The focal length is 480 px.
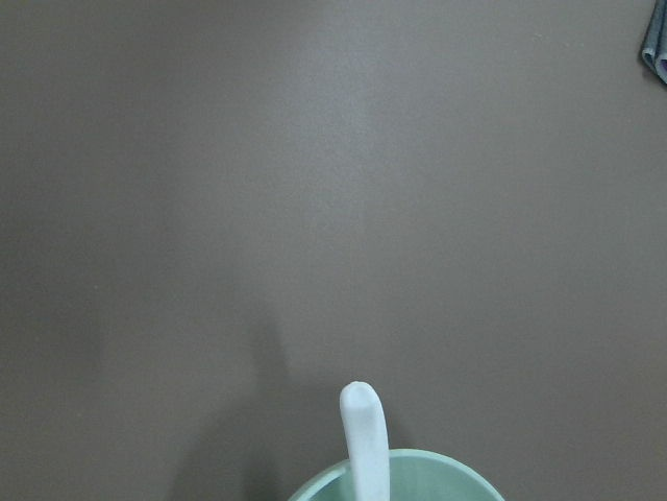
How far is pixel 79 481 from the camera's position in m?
0.214

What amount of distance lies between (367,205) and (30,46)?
0.199m

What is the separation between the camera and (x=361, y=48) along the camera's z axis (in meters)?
0.318

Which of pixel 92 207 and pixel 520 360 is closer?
pixel 92 207

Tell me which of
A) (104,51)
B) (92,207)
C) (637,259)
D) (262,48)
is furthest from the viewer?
(637,259)

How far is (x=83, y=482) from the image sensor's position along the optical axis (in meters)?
0.215

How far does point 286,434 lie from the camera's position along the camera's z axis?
0.246m

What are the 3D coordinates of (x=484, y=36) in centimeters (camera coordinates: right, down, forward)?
(11.0, -15.9, 35.5)

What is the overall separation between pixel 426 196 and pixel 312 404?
0.145 metres

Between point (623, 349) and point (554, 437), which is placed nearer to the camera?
point (554, 437)

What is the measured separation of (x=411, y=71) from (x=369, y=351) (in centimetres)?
18.8

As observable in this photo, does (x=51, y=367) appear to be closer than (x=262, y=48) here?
Yes

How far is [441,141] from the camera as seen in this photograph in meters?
0.320

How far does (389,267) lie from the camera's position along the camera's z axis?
0.941 ft

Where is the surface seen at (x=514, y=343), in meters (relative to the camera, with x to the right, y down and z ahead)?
(0.112, 0.056, 0.302)

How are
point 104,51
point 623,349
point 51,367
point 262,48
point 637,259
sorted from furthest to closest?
point 637,259, point 623,349, point 262,48, point 104,51, point 51,367

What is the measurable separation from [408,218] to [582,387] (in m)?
0.157

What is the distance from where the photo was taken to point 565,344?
0.314 metres

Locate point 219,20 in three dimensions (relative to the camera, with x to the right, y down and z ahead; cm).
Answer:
(-6.9, -13.9, 29.0)

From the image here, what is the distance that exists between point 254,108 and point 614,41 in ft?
1.039

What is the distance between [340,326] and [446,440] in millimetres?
89

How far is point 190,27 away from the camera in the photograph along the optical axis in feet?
0.927

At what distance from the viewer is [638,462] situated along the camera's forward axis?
31.1 centimetres
